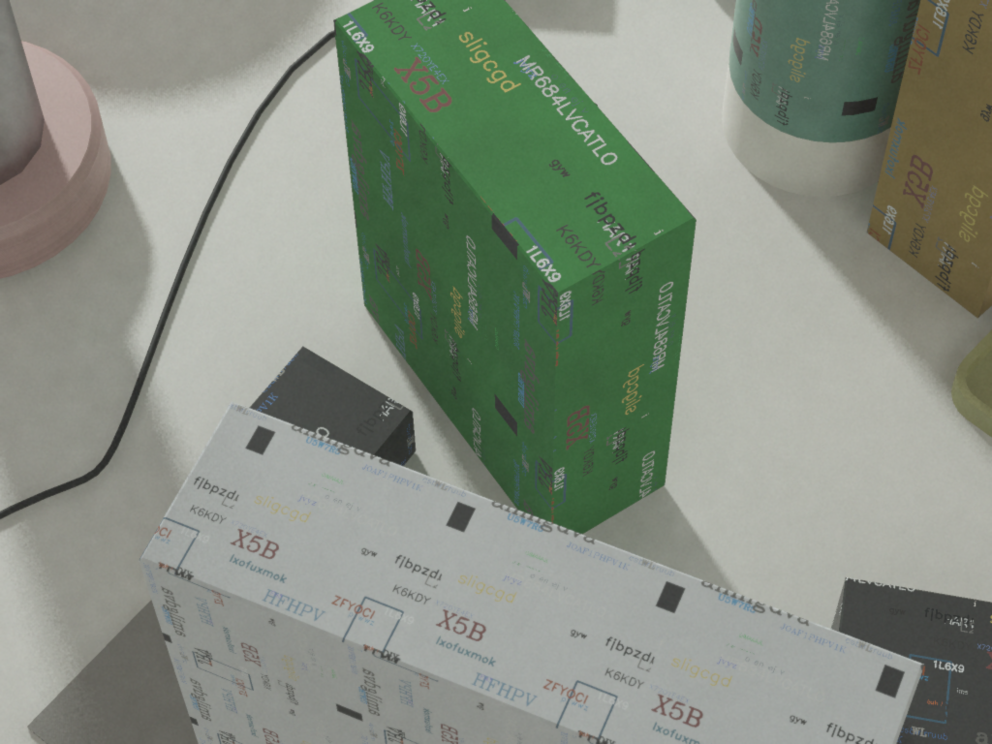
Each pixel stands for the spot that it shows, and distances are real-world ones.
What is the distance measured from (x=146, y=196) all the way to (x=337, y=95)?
4.08 inches

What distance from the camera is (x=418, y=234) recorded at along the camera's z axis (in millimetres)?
841

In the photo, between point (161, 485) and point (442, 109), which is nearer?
point (442, 109)

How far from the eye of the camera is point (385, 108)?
80.0 cm

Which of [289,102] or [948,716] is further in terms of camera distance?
[289,102]

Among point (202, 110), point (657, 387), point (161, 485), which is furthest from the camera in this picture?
point (202, 110)

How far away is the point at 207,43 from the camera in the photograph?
41.16 inches

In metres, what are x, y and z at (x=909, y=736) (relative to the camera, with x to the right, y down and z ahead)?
(0.149, 0.131, 0.781)

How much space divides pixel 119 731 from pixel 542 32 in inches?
15.73

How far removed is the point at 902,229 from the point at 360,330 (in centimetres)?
24.3

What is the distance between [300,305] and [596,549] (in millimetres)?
434

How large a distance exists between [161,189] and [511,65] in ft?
0.872

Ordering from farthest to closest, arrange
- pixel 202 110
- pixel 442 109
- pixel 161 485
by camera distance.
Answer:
pixel 202 110, pixel 161 485, pixel 442 109

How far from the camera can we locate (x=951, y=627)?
0.803 metres

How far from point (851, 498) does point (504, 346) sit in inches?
7.31

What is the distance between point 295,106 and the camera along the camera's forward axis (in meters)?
1.024

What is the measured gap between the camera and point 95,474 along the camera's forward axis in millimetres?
917

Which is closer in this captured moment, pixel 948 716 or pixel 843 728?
pixel 843 728

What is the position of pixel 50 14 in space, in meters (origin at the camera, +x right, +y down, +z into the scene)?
(-0.217, -0.174, 1.056)

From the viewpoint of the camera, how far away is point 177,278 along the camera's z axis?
96.9cm

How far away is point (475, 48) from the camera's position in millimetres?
793

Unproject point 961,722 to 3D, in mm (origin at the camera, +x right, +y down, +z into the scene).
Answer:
(168, 127, 784)

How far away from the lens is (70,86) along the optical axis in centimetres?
98.7
